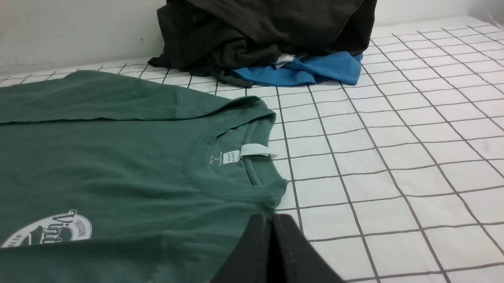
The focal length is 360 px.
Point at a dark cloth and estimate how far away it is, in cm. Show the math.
Location: (237, 32)
Endpoints: (162, 34), (370, 34)
Size in the image = 370 − 162 = 208 px
True size ≈ 35.4 cm
Depth = focal length × true size ÷ size in the image = 360 × 35.4 ÷ 208 = 61.3 cm
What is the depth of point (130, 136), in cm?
45.9
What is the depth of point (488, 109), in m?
0.44
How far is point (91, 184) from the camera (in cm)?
38.6
